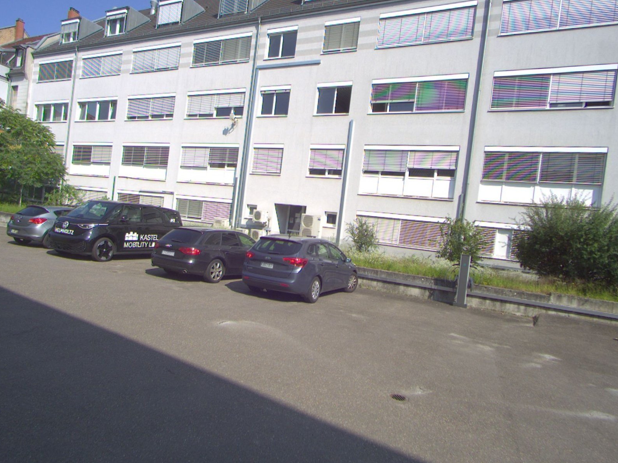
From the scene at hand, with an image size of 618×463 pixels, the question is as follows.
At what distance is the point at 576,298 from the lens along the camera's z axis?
1043 cm

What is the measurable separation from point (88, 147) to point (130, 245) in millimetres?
21057

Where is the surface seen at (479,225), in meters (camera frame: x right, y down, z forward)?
(6.48, -0.19, 14.84)

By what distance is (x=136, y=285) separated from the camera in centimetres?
833

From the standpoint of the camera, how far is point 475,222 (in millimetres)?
16526

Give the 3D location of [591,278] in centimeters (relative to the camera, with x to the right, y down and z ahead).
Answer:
(820, 131, 1141)

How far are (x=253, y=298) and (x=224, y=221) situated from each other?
13.2m

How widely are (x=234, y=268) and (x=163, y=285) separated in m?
2.42

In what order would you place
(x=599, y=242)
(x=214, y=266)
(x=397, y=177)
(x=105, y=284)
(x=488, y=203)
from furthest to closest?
(x=397, y=177) → (x=488, y=203) → (x=599, y=242) → (x=214, y=266) → (x=105, y=284)

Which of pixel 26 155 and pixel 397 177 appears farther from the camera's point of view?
pixel 26 155

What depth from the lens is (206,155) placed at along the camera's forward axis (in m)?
22.6

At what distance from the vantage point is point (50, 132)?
26275 mm

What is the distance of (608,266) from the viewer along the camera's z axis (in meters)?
10.5

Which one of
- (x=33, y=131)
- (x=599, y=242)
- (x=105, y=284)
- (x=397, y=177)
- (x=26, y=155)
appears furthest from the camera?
(x=33, y=131)

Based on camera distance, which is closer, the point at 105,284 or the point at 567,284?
the point at 105,284

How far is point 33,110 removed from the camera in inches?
1173

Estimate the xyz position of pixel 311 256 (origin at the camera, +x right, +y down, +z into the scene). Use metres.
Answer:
(0.05, 0.57, 8.85)

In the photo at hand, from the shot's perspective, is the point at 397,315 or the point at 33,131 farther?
the point at 33,131

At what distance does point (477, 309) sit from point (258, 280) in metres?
6.49

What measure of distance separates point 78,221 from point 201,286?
5.04 metres

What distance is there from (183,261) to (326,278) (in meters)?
3.62

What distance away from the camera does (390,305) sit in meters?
9.91

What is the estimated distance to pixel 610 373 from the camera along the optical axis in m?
6.06
